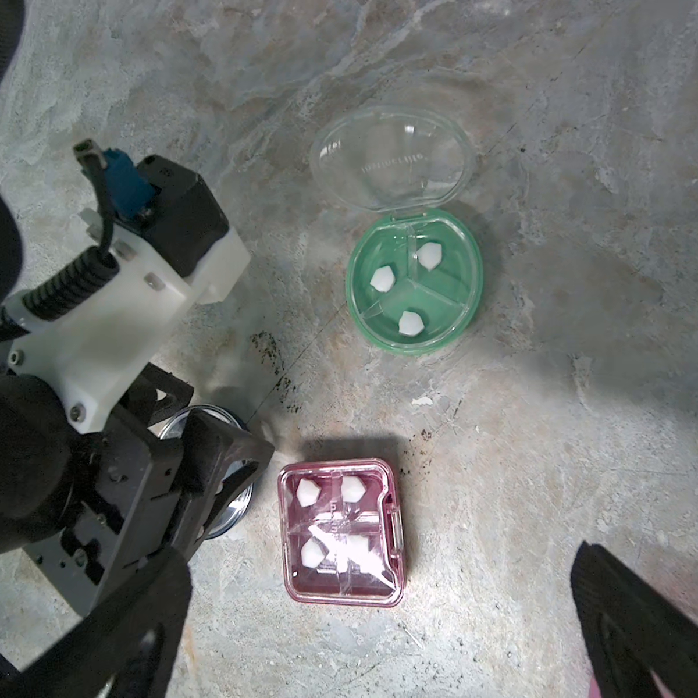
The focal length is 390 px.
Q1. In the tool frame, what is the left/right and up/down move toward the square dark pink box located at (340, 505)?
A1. 0.016 m left; 0.077 m down

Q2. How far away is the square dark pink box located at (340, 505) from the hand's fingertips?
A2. 0.119 m

